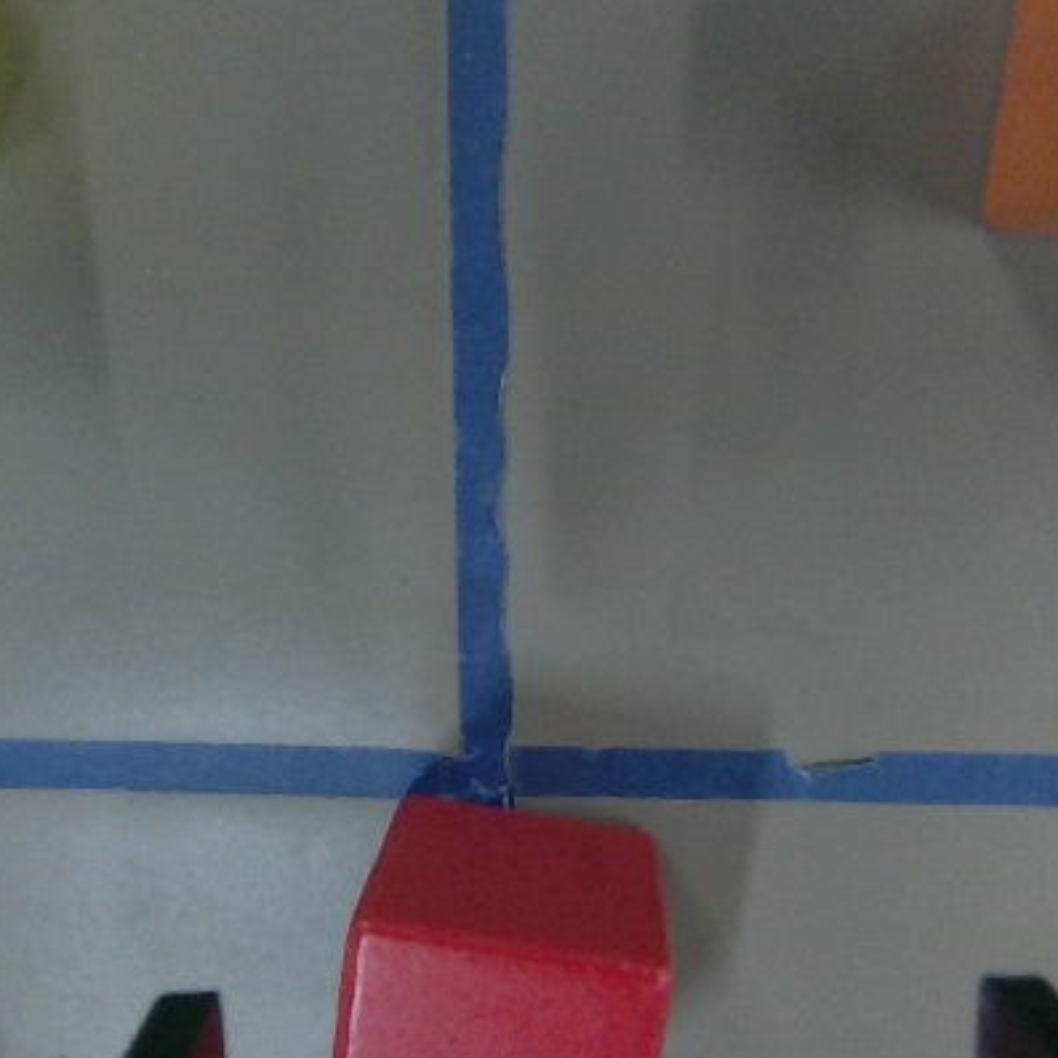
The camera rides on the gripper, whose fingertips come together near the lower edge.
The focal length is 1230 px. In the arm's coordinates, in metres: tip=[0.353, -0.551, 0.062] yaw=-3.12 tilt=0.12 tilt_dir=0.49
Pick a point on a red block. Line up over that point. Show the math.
Red block: pixel (510, 971)
Going straight down, the gripper lands at: (602, 912)
Gap right in the picture ≈ -0.014 m
Gap up in the picture ≈ -0.004 m
Picture right, in the arm's axes = (cos(yaw), sin(yaw)) = (cos(-3.12), sin(-3.12)) = (-1.000, -0.022)
Picture up, in the arm's axes = (-sin(yaw), cos(yaw)) = (0.022, -1.000)
Move = gap right × picture right + gap up × picture up = -0.014 × (-1.000, -0.022) + (-0.004) × (0.022, -1.000) = (0.014, 0.004) m
Target = tip + move = (0.353, -0.551) + (0.014, 0.004) = (0.367, -0.547) m
Distance to move = √(0.014² + 0.004²) = 0.015 m
Lined up before the move (within 0.02 m)? 0.015 < 0.02, so yes
